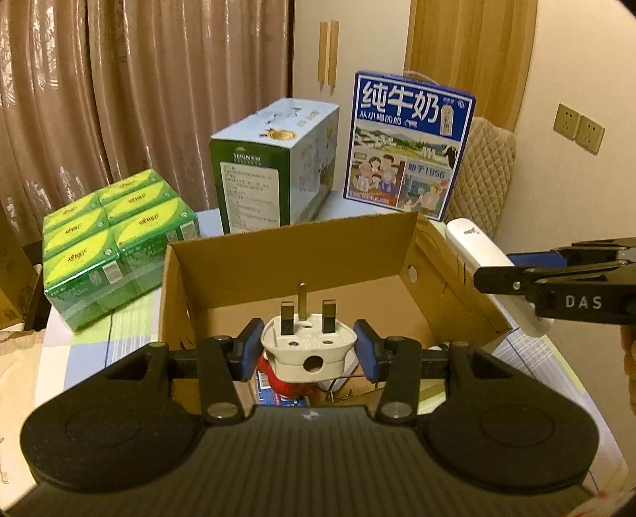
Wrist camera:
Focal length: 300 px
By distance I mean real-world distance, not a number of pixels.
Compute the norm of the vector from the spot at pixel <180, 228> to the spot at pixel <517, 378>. The estimated distance from the spot at pixel <517, 378> to the spot at pixel <180, 228> is 42.7 centimeters.
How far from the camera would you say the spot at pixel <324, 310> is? The distance from the camera to the spot at pixel <324, 310> comes out to 14.3 centimeters.
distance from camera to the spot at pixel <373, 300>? The picture puts the spot at pixel <373, 300> at a depth of 43.5 centimeters.
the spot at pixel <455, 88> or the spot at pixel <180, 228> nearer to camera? When the spot at pixel <455, 88> and the spot at pixel <180, 228> are compared by distance to the camera, the closer is the spot at pixel <180, 228>.
